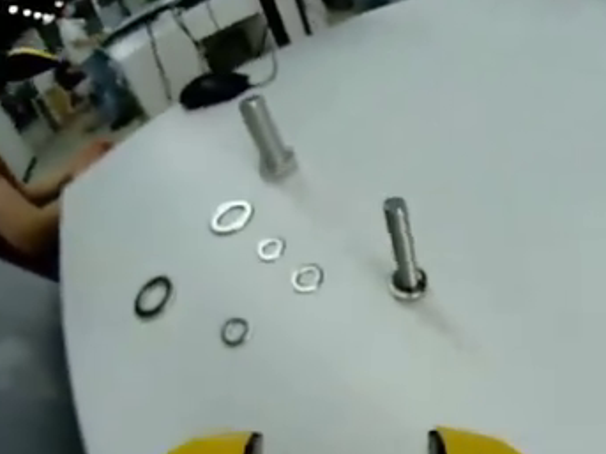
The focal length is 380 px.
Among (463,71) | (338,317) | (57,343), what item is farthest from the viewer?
(463,71)

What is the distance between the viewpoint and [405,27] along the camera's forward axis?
517 millimetres

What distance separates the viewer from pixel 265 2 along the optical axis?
758mm

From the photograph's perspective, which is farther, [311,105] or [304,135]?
[311,105]

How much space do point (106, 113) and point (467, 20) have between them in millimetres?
3767

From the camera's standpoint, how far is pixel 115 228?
1.108 feet

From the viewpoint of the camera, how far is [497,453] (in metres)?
0.073

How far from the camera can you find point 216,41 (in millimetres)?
2165

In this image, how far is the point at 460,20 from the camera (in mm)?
492

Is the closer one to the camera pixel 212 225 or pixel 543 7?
pixel 212 225

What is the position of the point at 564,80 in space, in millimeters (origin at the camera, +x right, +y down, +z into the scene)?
(260, -159, 294)

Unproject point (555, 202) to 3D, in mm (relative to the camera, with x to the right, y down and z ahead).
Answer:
(154, -19, 194)

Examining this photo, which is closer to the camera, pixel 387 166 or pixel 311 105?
pixel 387 166

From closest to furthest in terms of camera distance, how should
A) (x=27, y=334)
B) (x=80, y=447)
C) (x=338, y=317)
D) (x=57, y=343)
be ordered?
1. (x=338, y=317)
2. (x=80, y=447)
3. (x=27, y=334)
4. (x=57, y=343)

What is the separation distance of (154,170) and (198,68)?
179.0 cm

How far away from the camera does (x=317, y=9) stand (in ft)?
6.899

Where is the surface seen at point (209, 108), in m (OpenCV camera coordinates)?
(-0.127, -0.162, 0.482)

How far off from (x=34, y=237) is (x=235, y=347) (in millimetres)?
599

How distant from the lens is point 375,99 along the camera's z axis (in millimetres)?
349

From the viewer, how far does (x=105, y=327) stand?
24.3 centimetres

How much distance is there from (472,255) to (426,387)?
0.258 ft

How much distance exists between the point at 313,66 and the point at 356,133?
0.719 feet

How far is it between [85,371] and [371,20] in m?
0.662
